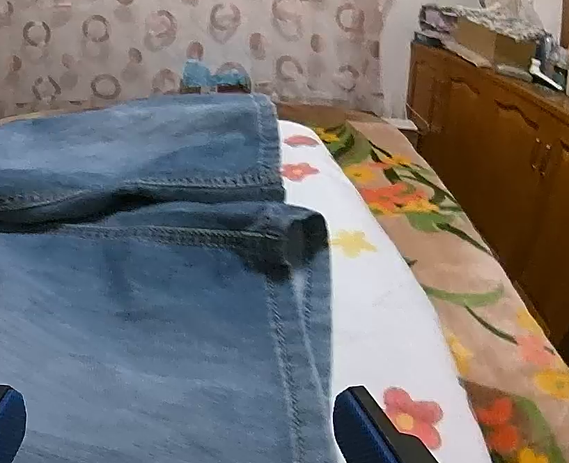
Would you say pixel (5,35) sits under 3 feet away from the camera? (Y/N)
N
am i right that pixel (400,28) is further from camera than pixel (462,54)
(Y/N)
Y
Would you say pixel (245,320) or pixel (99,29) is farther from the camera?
pixel (99,29)
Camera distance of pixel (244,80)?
~6.3 feet
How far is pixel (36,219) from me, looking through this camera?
~0.7 feet
